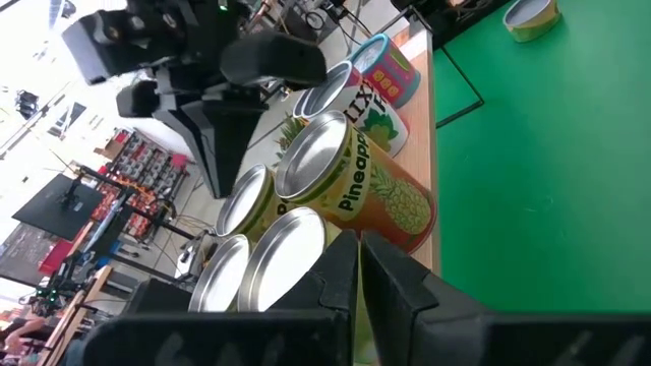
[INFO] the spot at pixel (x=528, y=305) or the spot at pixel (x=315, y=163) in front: spot at pixel (x=315, y=163)
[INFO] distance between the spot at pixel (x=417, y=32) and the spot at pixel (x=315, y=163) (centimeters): 29.2
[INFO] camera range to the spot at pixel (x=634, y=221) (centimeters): 27.1
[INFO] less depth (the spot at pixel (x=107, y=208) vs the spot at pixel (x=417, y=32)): spot at pixel (x=417, y=32)
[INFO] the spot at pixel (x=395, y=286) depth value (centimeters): 6.8
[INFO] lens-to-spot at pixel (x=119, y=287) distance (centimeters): 259.4
